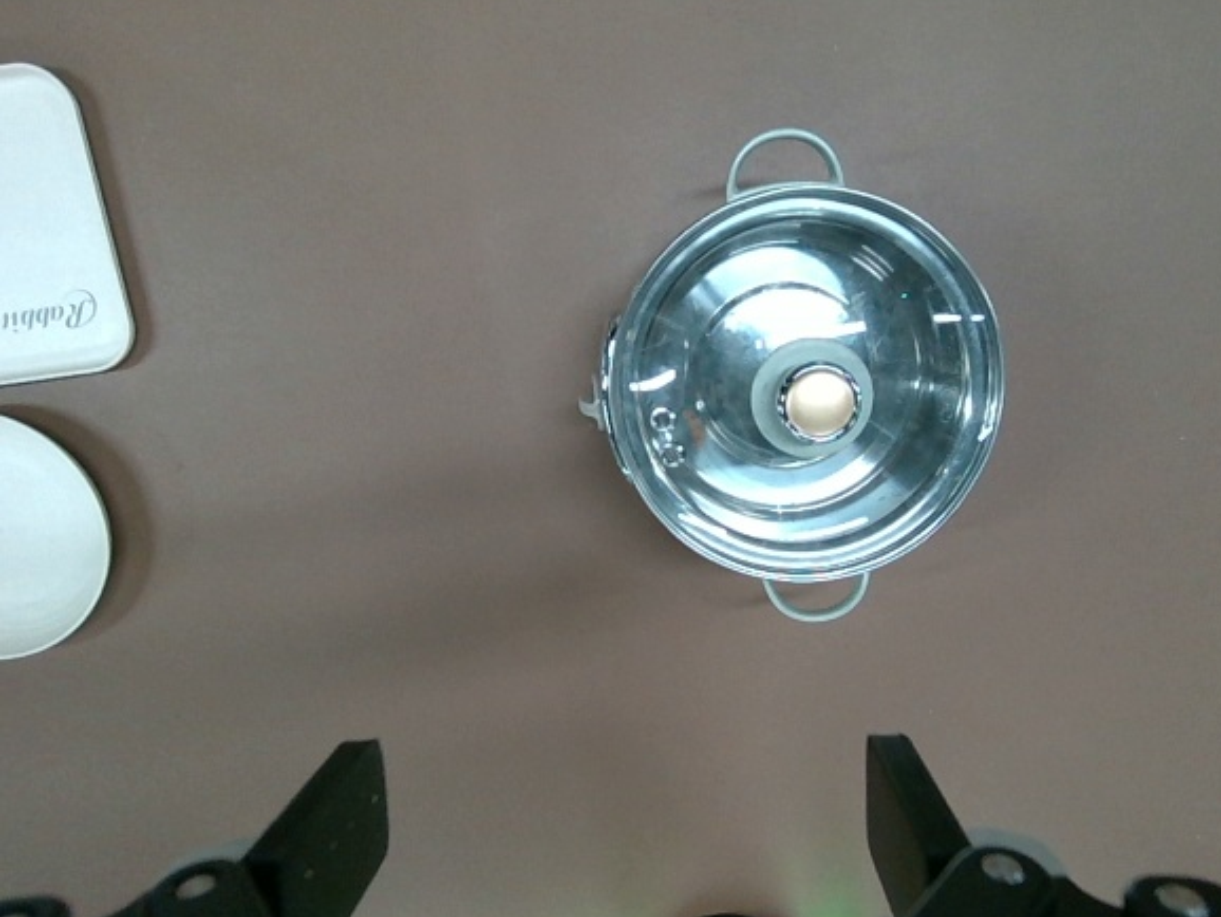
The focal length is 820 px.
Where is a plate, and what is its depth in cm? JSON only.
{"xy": [53, 522], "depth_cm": 64.7}
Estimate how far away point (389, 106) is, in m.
0.592
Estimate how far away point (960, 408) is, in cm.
49.4
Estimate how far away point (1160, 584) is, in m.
0.653
